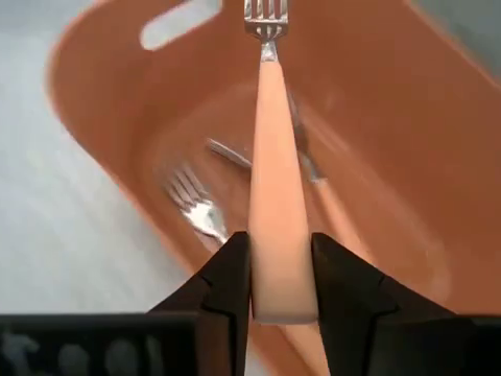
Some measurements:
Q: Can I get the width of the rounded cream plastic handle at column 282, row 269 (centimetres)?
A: 1.7
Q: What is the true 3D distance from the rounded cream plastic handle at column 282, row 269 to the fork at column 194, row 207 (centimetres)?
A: 15.3
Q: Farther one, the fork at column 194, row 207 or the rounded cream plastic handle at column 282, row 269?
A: fork
